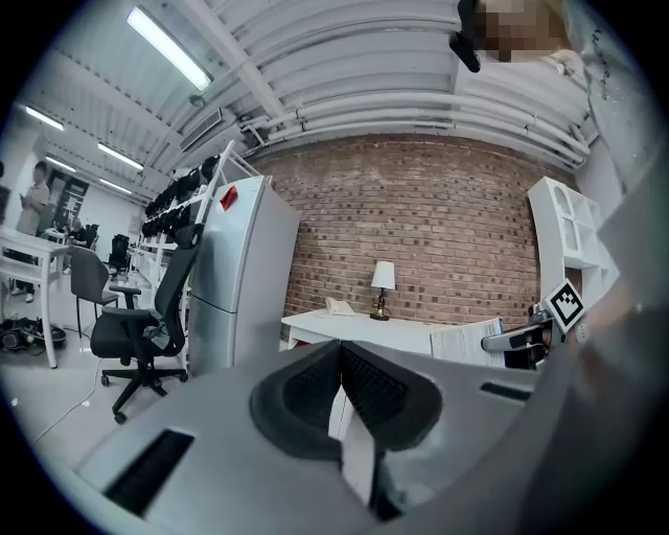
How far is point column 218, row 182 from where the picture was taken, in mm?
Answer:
1060 millimetres
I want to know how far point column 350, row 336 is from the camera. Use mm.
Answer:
574 millimetres
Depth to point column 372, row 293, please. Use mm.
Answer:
1140 millimetres
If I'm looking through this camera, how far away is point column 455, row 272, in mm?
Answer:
987 millimetres
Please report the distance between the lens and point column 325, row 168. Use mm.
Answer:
1447 millimetres
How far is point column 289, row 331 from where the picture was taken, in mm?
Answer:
1269 millimetres
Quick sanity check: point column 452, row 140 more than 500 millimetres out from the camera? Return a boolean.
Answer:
True
